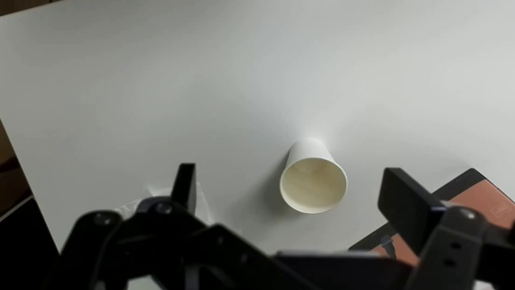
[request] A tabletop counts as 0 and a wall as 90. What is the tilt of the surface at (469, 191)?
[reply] 89°
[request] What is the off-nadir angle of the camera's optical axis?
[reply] 23°
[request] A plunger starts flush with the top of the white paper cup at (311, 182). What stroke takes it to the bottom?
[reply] 9.7 cm
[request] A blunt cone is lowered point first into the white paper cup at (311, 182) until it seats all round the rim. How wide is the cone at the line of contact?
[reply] 7.6 cm
